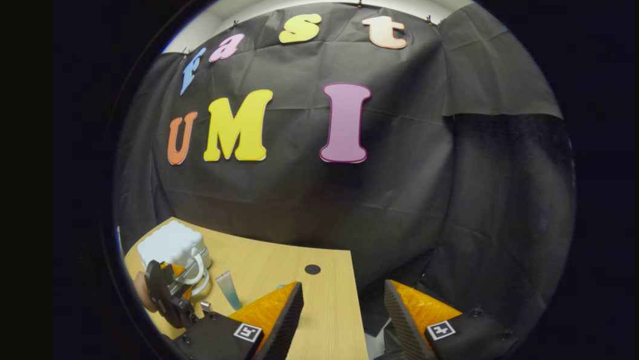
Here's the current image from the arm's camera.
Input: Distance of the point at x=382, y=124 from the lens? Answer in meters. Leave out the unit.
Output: 0.700
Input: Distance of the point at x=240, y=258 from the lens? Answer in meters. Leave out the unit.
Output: 0.657
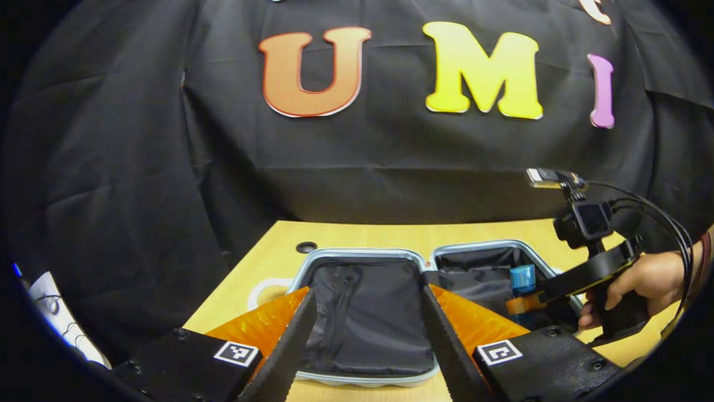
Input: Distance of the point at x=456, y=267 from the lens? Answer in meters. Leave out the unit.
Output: 0.420
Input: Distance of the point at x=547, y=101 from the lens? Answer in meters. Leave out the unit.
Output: 0.449
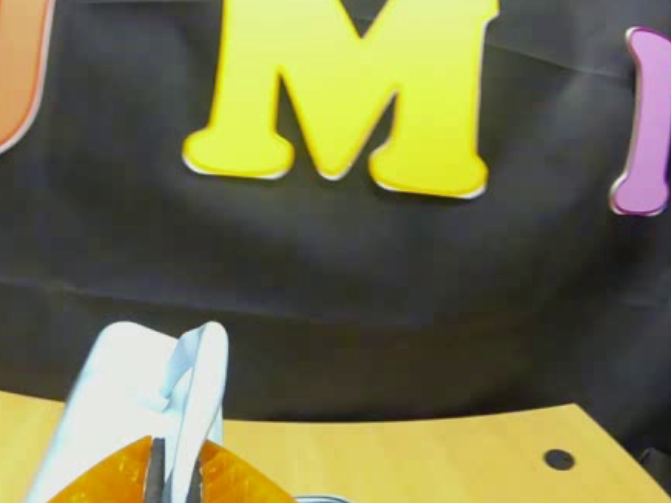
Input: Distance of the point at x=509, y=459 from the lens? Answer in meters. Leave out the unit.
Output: 0.560
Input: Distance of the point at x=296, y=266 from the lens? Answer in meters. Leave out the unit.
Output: 0.508
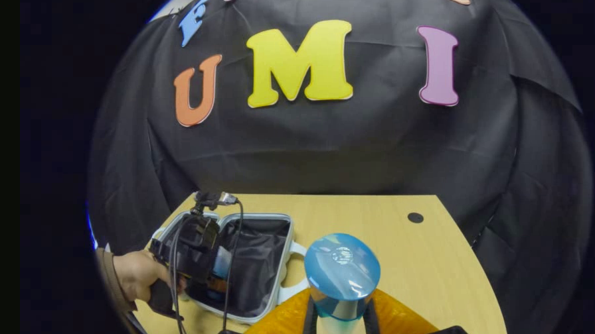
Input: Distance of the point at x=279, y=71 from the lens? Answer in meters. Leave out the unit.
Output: 0.694
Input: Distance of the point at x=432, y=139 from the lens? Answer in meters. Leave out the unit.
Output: 0.666
